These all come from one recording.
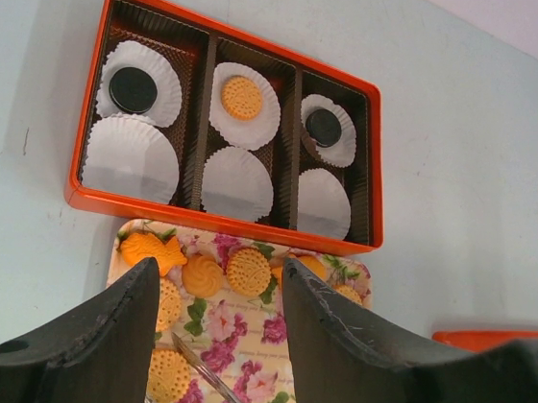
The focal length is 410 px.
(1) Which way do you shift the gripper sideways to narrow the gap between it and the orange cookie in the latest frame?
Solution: left
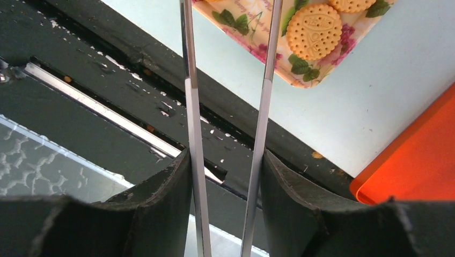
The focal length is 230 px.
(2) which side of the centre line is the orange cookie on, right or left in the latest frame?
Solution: right
